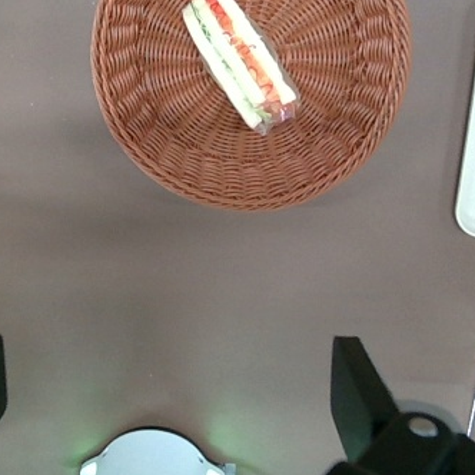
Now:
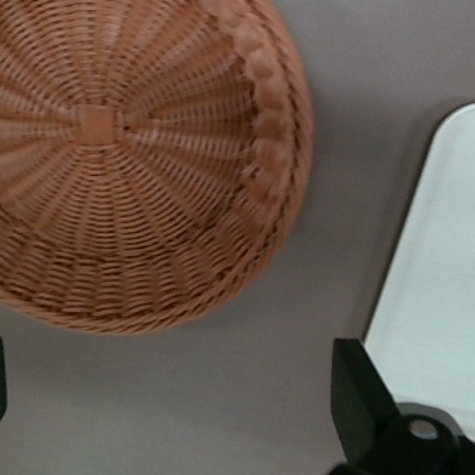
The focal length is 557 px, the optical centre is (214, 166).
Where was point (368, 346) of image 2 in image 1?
[462, 186]
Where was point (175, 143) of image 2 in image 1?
[305, 59]
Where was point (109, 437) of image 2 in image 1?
[276, 308]
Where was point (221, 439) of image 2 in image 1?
[363, 289]
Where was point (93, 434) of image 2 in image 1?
[264, 309]
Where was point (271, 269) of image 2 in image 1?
[382, 142]
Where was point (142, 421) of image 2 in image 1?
[300, 288]
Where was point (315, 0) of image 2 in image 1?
out of view
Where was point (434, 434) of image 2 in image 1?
on the gripper
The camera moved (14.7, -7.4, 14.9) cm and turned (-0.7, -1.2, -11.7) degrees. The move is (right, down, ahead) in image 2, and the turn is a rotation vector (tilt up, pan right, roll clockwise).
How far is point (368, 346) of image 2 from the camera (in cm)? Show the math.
In image 1: (462, 186)
Lens distortion: small
Corrected for the turn = (462, 186) rotated by (0.7, 1.2, 11.7) degrees = (467, 231)
Shift in y = 231 - 346 = -115 px
Pixels from centre = 231 - 166 = 65 px
Depth = (focal length * move down - pixels from centre * move ahead) / shift = (557 * (-7.4) - 65 * 14.9) / (-115) = (-4121.8 - 968.5) / (-115) = -5090.3 / (-115) = 44.3 cm
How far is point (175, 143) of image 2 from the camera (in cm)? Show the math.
In image 1: (305, 59)
Lens distortion: small
Corrected for the turn = (305, 59) rotated by (0.7, 1.2, 11.7) degrees = (338, 74)
Shift in x = 338 - 175 = 163 px
Pixels from centre = 338 - 214 = 124 px
Depth = (focal length * move right - pixels from centre * move ahead) / shift = (557 * 14.7 - 124 * 14.9) / 163 = (8187.9 - 1847.6) / 163 = 6340.3 / 163 = 38.9 cm
